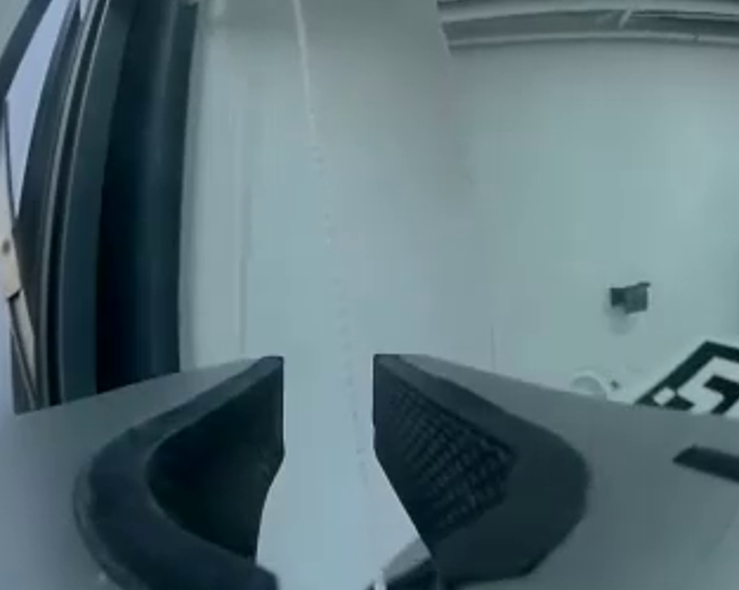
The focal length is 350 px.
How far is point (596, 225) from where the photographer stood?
177.3cm

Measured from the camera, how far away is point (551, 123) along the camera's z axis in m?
1.788

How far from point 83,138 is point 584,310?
2.058 m

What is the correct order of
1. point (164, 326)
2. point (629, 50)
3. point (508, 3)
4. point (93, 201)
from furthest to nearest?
point (629, 50) → point (508, 3) → point (164, 326) → point (93, 201)

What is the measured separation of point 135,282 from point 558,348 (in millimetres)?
1914

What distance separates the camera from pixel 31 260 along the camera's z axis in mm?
209

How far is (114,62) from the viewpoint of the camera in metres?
0.197

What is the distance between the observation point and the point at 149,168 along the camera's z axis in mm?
226

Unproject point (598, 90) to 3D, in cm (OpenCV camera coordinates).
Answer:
(146.9, -114.5, 177.4)

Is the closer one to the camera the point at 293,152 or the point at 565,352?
the point at 293,152

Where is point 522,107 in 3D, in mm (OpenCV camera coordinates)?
(926, -1026, 1793)

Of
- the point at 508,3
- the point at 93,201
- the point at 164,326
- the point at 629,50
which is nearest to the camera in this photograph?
the point at 93,201

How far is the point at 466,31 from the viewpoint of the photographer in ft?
5.634

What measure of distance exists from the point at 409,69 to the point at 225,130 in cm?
16.3

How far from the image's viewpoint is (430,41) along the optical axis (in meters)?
0.235

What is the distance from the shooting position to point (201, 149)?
0.852 feet

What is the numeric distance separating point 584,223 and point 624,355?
72.6 cm

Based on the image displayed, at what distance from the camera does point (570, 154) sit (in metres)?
1.782

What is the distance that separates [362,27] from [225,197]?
7.35 inches

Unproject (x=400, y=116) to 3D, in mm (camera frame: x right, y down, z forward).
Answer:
(26, -131, 242)

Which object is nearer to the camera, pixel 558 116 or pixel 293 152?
pixel 293 152

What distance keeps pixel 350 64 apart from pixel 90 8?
0.233m
